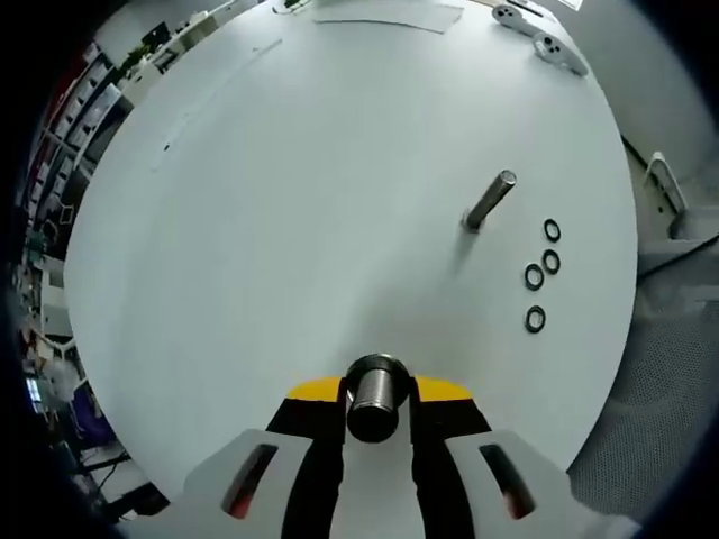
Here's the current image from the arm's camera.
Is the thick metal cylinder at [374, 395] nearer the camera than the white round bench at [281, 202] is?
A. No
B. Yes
B. Yes

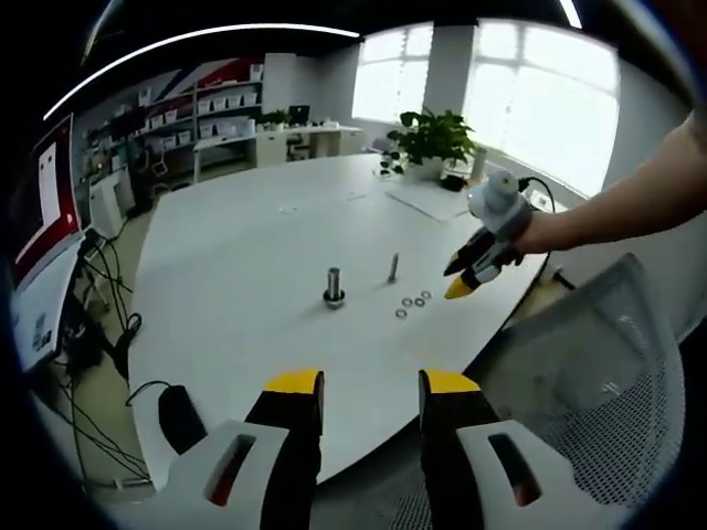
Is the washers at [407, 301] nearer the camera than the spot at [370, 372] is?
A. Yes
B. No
B. No

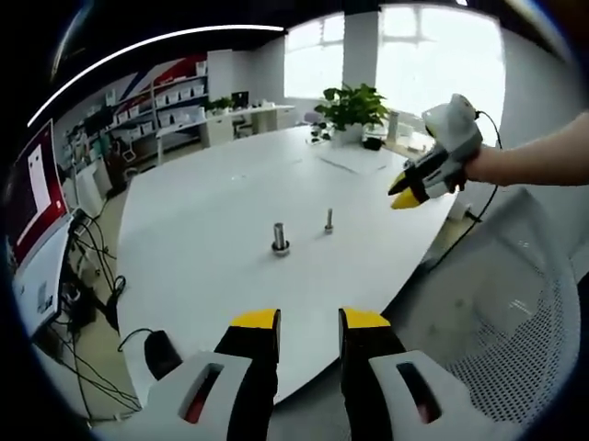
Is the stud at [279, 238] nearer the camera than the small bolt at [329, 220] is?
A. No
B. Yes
B. Yes

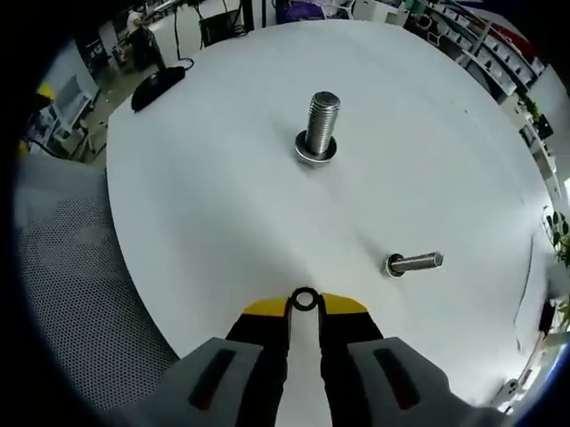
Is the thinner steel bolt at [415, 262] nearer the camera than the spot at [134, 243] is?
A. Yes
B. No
A. Yes

